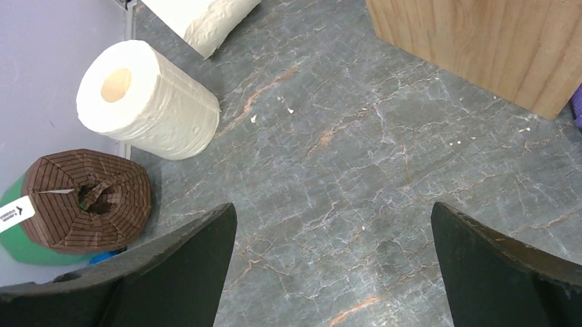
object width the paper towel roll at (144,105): 9.2 cm
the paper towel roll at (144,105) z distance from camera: 31.8 cm
